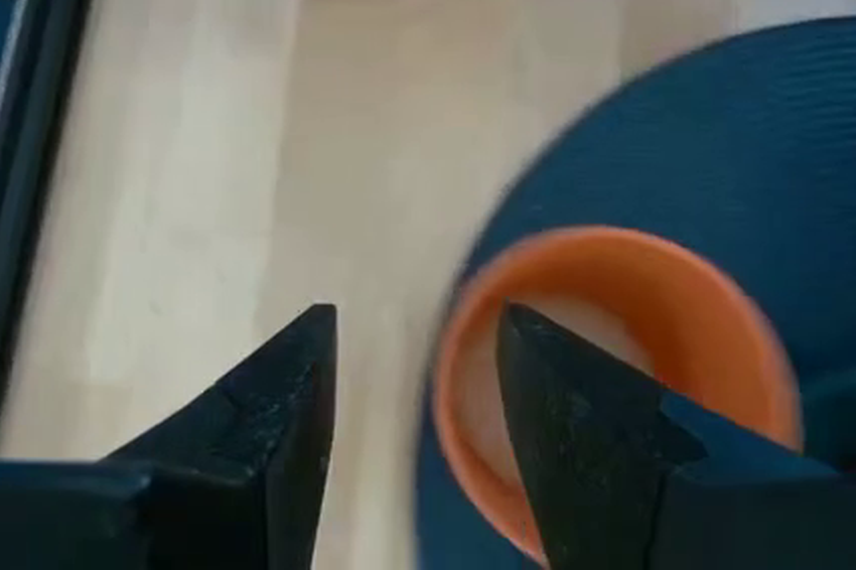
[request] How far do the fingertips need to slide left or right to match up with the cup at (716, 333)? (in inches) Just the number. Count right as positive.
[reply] 4
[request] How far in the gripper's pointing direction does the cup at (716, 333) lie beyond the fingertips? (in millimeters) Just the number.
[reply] 66
